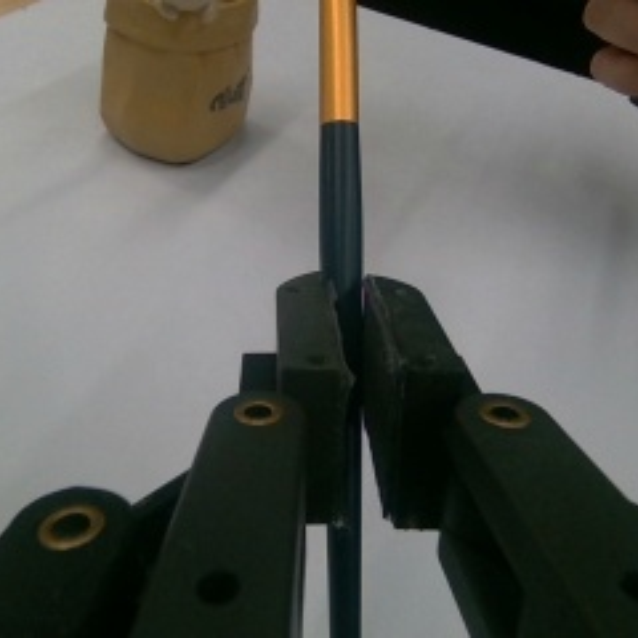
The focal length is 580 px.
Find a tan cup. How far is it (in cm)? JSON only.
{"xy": [179, 73], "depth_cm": 27.1}
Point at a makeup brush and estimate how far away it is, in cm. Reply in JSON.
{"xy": [338, 160], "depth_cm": 9.7}
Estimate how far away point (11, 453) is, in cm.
19.1
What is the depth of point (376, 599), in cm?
17.7
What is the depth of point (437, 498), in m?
0.082
